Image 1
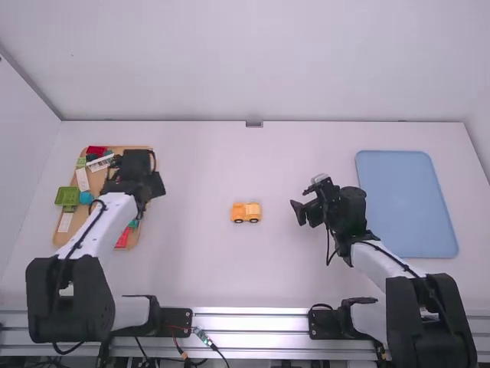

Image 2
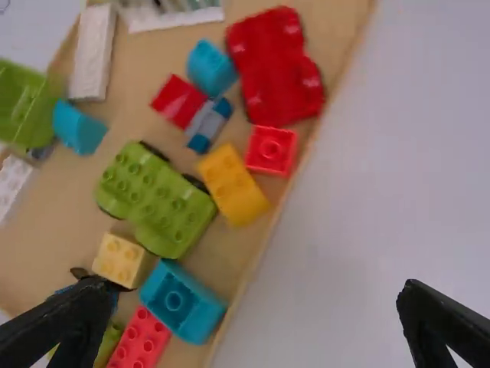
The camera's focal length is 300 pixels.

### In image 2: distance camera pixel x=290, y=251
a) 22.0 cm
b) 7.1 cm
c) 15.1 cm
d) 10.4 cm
a

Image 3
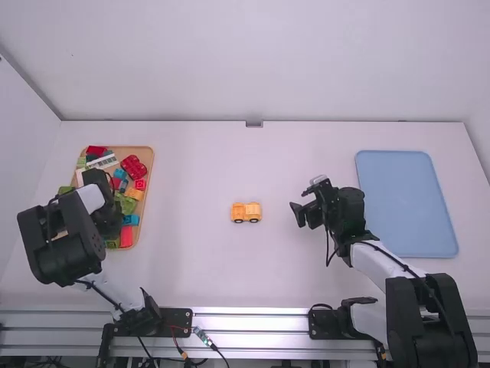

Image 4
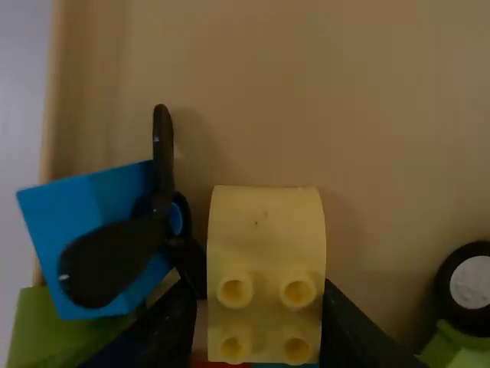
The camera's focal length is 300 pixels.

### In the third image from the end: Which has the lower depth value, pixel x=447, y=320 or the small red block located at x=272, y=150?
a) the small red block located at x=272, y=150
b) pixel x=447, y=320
b

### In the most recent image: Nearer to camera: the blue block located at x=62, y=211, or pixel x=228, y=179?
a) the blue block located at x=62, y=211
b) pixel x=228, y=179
a

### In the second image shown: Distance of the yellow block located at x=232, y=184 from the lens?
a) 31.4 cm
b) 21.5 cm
b

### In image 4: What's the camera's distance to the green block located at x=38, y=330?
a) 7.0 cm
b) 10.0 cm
a

